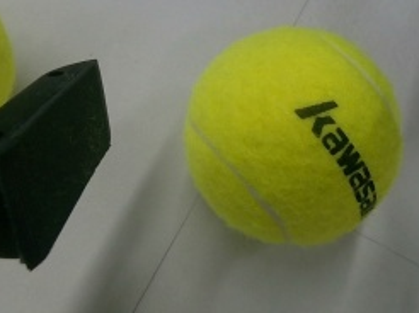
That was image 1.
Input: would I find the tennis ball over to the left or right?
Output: right
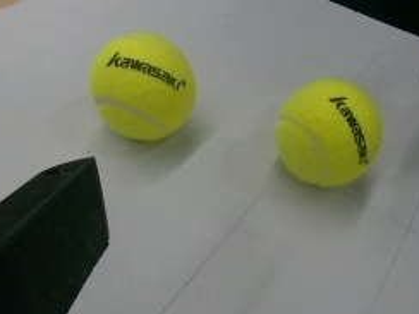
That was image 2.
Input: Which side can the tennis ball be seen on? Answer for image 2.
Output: left
